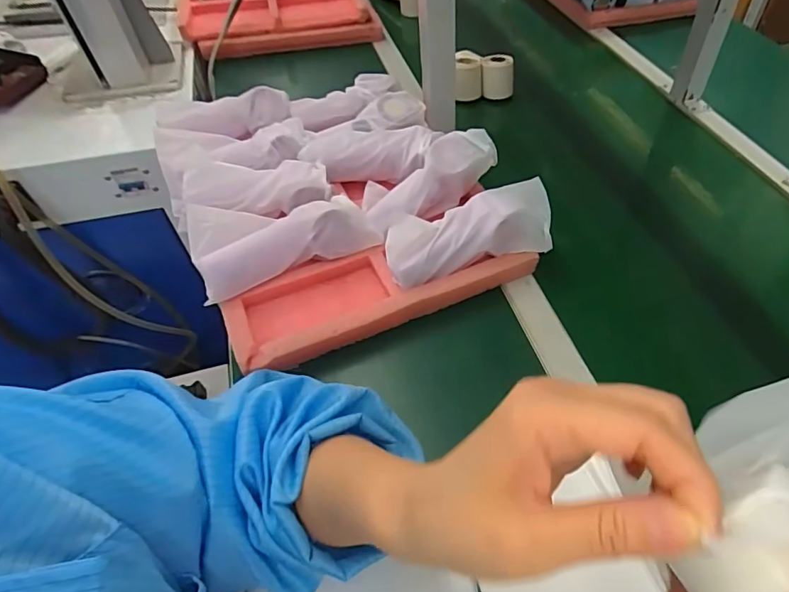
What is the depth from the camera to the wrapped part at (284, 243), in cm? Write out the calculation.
Edge pixels: (195, 267), (357, 206)
Actual size parallel to the image plane ~ 18.3 cm
Size in the image = sqrt((357 - 195)**2 + (267 - 206)**2) = 173 px
Focal length ~ 490 px
Depth = focal length * actual size / size in the image = 490 * 18.3 / 173 = 51.8 cm
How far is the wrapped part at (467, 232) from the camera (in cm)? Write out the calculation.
Edge pixels: (385, 255), (550, 211)
Actual size parallel to the image plane ~ 18.9 cm
Size in the image = sqrt((550 - 385)**2 + (255 - 211)**2) = 171 px
Depth = focal length * actual size / size in the image = 490 * 18.9 / 171 = 54.2 cm
